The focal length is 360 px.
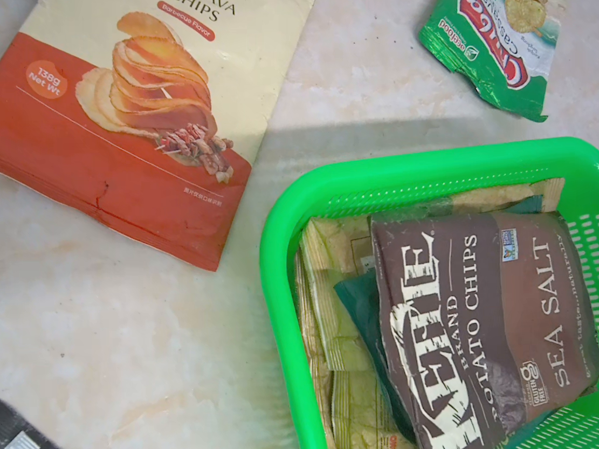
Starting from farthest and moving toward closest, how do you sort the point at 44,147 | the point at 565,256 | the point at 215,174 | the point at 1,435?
the point at 565,256 → the point at 215,174 → the point at 44,147 → the point at 1,435

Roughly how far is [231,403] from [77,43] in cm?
28.0

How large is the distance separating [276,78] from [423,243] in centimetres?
19.2

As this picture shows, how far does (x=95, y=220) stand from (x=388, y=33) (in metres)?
0.360

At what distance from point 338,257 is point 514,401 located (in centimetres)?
17.2

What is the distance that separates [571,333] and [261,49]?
356 mm

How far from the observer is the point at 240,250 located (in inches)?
11.84

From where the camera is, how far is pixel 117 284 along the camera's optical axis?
0.254 meters

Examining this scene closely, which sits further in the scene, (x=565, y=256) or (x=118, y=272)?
(x=565, y=256)

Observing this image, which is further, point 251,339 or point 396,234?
point 251,339

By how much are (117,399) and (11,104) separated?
206mm

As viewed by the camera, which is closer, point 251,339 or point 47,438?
point 47,438

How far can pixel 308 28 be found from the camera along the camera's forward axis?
1.281ft

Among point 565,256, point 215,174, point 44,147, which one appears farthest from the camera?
point 565,256

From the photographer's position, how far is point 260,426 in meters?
0.270

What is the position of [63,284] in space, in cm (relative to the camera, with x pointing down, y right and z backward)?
(4.0, -16.9, -23.8)

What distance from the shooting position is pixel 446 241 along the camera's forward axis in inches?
11.09

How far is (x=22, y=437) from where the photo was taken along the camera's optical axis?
0.665 feet

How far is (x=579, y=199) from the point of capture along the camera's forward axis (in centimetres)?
38.9

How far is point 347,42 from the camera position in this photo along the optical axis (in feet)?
1.338

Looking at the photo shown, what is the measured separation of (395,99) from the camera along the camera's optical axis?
0.417 metres

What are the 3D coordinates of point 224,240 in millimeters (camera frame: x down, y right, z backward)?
(14, -61, -289)

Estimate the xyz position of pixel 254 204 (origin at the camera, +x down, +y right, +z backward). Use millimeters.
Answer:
(-15, -40, -317)
